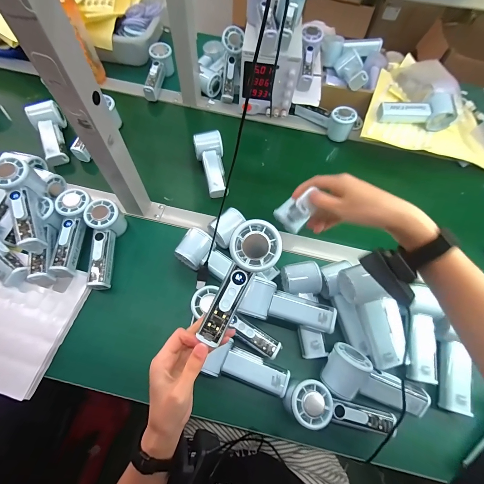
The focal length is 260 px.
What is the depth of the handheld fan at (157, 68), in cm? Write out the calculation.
Edges: (164, 42), (155, 102)
Actual span ≈ 15.7 cm
Apparent span = √((164 − 155)² + (102 − 42)²) = 61 px
Depth = focal length × actual span / apparent span = 260 × 15.7 / 61 = 66.9 cm
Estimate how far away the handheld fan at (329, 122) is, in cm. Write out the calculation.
Edges: (294, 114), (358, 116)
Actual span ≈ 15.5 cm
Apparent span = √((358 − 294)² + (116 − 114)²) = 64 px
Depth = focal length × actual span / apparent span = 260 × 15.5 / 64 = 63.0 cm
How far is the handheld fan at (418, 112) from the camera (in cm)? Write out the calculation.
Edges: (377, 121), (455, 105)
Actual span ≈ 17.8 cm
Apparent span = √((455 − 377)² + (121 − 105)²) = 80 px
Depth = focal length × actual span / apparent span = 260 × 17.8 / 80 = 57.9 cm
